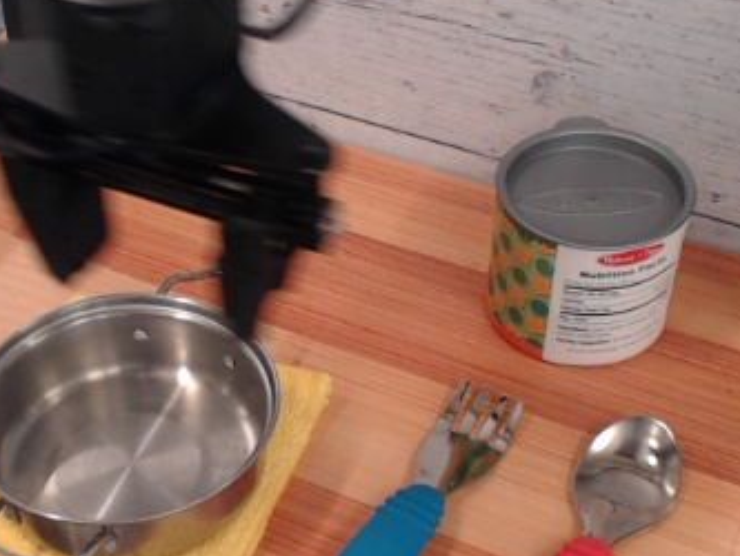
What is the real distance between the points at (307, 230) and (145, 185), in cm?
4.6
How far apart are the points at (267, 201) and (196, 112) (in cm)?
2.8
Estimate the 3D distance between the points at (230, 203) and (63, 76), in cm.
5.1
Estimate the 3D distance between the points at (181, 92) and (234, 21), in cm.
3.0
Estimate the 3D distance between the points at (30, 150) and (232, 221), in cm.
6.1
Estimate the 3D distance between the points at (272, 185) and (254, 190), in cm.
0.5
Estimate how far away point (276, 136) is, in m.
0.327
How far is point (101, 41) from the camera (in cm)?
31.2
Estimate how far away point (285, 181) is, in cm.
33.7
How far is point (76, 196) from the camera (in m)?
0.380
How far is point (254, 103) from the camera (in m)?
0.335
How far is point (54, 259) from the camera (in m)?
0.381
